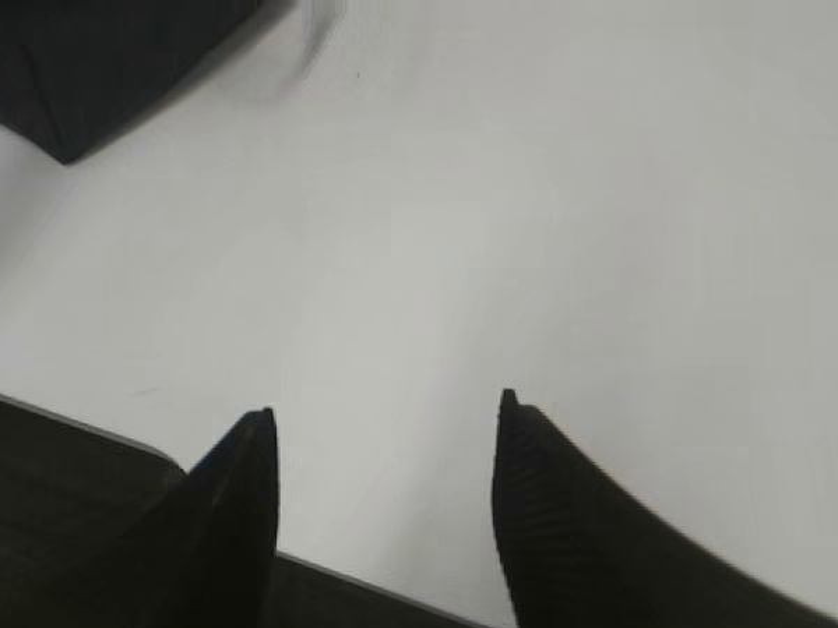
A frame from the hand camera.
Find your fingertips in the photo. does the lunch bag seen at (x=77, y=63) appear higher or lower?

Higher

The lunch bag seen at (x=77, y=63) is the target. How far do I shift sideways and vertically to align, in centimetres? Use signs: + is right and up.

-16.4, 3.9

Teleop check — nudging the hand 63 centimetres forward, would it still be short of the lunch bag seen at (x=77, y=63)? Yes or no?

No

